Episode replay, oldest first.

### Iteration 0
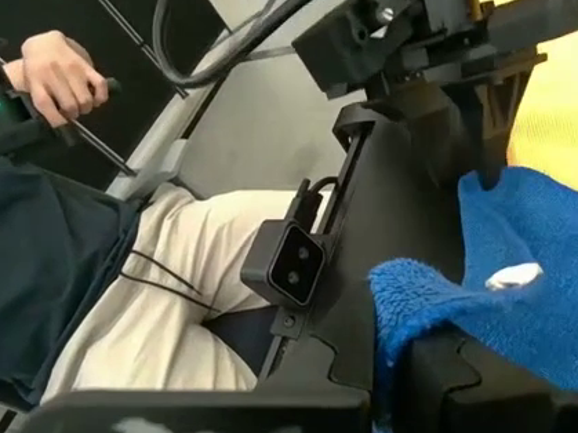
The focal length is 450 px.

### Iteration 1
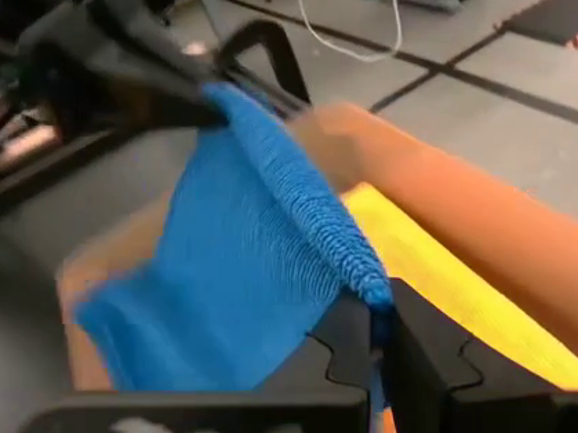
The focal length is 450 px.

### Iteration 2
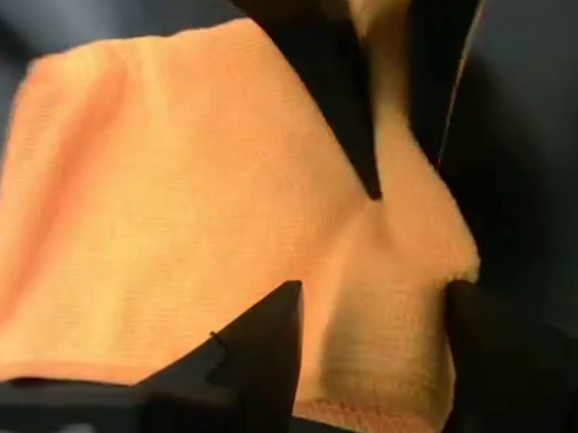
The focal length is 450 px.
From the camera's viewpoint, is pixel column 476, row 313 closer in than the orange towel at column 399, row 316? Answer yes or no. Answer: yes
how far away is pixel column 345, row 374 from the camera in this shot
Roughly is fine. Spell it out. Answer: eleven centimetres
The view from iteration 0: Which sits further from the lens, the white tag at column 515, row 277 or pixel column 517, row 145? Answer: pixel column 517, row 145
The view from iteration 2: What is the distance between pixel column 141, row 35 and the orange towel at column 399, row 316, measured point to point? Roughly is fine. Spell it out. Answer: twenty-five centimetres
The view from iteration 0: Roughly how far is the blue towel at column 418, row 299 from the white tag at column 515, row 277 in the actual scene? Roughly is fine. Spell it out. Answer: seventeen centimetres
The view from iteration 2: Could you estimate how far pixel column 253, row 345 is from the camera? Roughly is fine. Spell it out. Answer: seven centimetres
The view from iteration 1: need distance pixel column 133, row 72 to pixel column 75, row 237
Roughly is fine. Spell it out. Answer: eighteen centimetres
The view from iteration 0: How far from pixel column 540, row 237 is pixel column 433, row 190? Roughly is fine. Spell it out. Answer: eight centimetres
